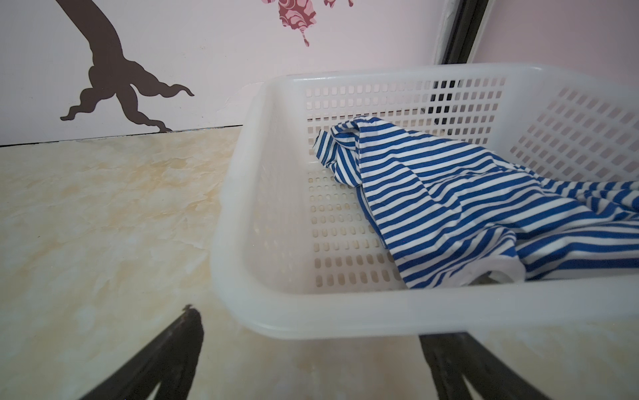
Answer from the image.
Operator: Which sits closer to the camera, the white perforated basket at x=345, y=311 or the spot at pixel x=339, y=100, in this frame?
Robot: The white perforated basket at x=345, y=311.
